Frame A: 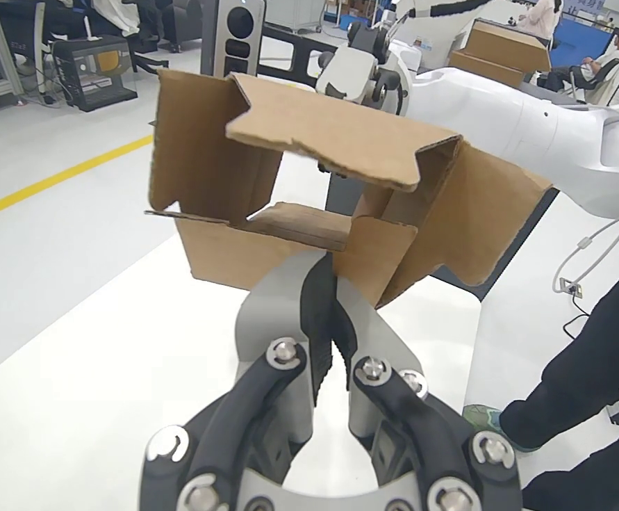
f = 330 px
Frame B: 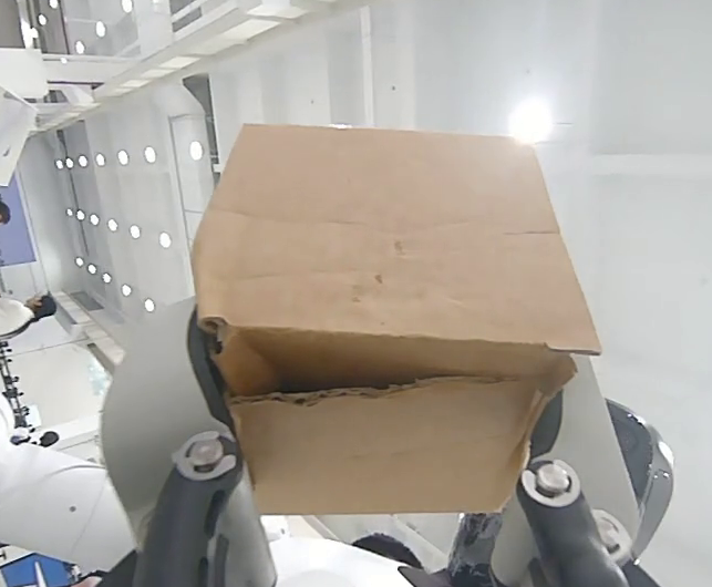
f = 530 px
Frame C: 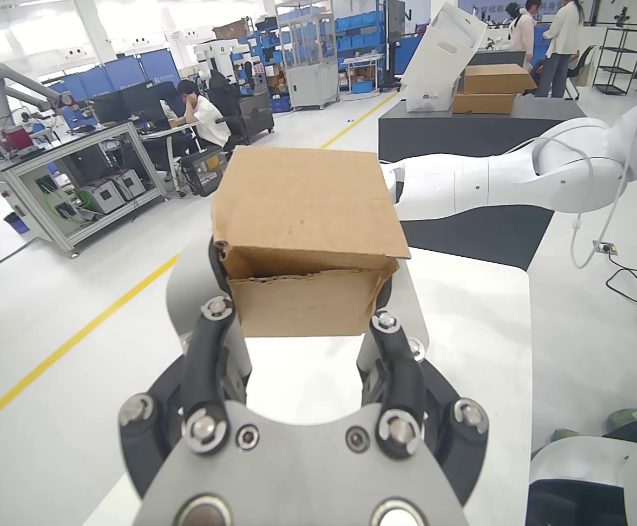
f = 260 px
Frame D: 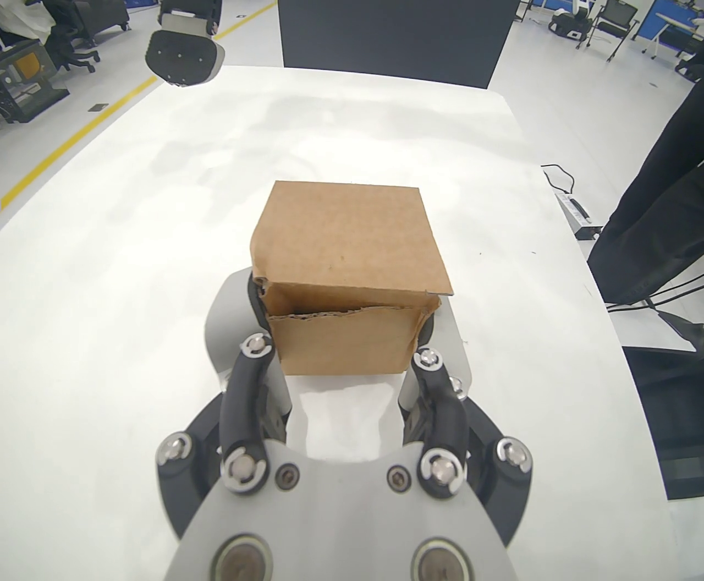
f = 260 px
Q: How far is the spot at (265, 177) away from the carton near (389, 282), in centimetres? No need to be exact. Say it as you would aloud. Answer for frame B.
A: Four centimetres.
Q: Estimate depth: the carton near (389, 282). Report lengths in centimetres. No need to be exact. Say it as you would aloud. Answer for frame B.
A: Eleven centimetres.
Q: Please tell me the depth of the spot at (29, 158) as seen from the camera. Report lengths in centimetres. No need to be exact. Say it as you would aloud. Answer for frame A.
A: Two hundred two centimetres.
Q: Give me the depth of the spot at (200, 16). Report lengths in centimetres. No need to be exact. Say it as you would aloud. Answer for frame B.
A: Seven hundred ninety-five centimetres.
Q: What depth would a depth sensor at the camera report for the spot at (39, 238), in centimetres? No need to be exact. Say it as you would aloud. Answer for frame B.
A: Eight hundred twenty centimetres.
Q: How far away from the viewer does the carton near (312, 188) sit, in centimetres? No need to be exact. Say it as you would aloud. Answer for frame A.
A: Two hundred twelve centimetres.
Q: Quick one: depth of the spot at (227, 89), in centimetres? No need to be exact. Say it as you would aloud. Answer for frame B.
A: Nine hundred sixteen centimetres.
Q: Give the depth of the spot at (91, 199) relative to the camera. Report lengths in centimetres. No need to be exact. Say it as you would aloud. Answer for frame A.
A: One hundred eighty centimetres.
